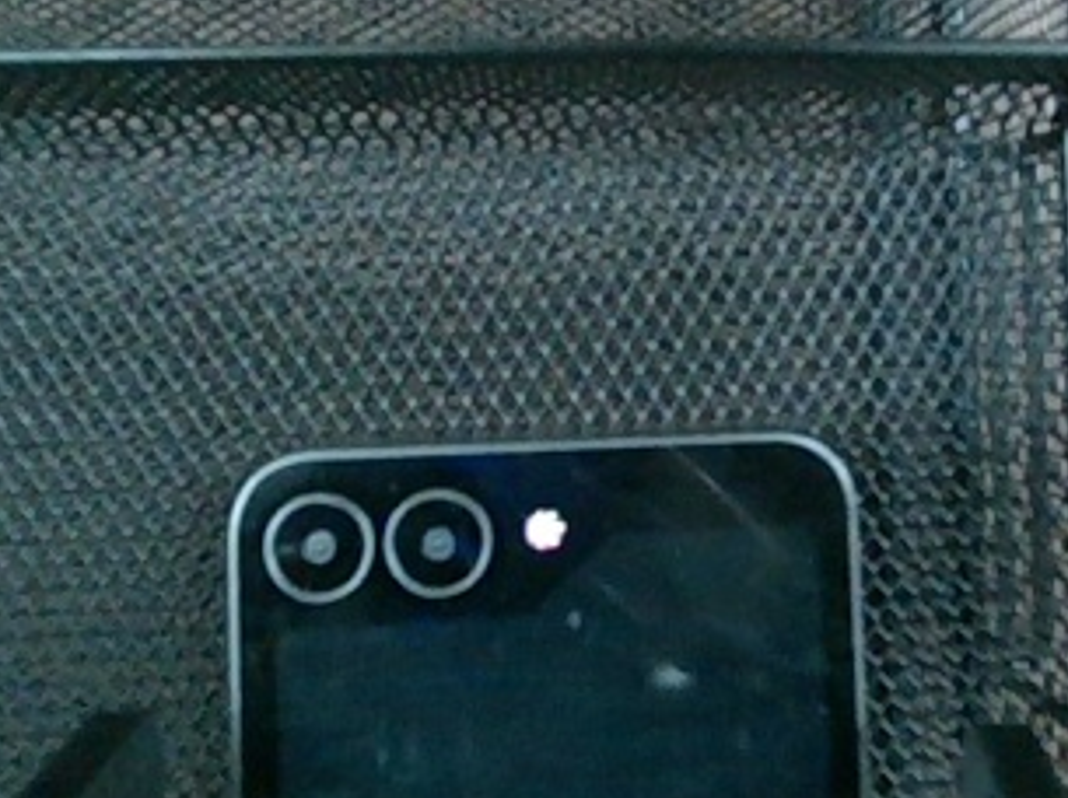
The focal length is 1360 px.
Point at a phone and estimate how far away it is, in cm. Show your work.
Pixel: (551, 694)
Endpoints: (238, 780), (858, 764)
Size in pixels = sqrt((858 - 238)^2 + (780 - 764)^2) = 620 px
Real size: about 7.1 cm
Depth = focal length * real size / size in pixels = 1360 * 7.1 / 620 = 15.6 cm
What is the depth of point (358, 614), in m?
0.155
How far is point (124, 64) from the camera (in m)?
0.144
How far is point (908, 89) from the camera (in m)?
0.167
